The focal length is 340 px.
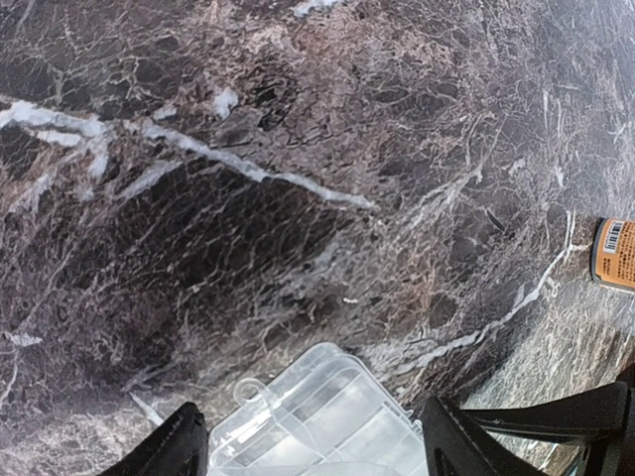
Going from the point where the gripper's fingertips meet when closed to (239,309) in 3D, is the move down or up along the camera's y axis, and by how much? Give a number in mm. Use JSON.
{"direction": "up", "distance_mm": 31}

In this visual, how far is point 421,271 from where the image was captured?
0.129 m

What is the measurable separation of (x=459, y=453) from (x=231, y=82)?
0.123m

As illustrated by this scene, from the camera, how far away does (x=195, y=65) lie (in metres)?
0.090

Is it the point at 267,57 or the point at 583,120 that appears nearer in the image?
the point at 267,57

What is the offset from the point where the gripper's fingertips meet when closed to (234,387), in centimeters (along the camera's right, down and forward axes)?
(-2.8, -0.3, 1.6)

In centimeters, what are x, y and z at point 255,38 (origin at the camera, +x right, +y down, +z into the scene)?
(-1.7, -6.4, 9.5)

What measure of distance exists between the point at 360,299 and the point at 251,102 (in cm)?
7.7

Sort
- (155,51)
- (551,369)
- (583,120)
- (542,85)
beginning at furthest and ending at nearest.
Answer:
1. (551,369)
2. (583,120)
3. (542,85)
4. (155,51)

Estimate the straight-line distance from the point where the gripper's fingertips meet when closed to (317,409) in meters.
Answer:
0.032

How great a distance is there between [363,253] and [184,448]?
0.281 feet

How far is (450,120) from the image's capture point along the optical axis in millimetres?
125

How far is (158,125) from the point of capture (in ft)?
0.294

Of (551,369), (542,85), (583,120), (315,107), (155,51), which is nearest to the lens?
(155,51)

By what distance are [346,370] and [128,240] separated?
9.0 cm

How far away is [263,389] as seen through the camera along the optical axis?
11.3 centimetres

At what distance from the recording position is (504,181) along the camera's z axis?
14.1cm

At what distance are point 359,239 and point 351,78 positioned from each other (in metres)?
0.056

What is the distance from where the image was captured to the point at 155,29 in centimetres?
8.4

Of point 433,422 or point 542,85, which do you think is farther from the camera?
point 542,85

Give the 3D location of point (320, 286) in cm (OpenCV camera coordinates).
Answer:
(0.4, 1.6, 11.5)

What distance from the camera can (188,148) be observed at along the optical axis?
3.69 inches

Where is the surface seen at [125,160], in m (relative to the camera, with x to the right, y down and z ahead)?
(-0.053, -0.023, 0.088)

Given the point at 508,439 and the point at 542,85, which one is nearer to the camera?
the point at 542,85

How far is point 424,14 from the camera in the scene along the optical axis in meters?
0.115

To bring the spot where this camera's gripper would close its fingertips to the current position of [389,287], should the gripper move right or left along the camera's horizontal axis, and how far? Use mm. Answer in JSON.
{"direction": "right", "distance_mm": 28}

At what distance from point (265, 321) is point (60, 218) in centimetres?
7.3
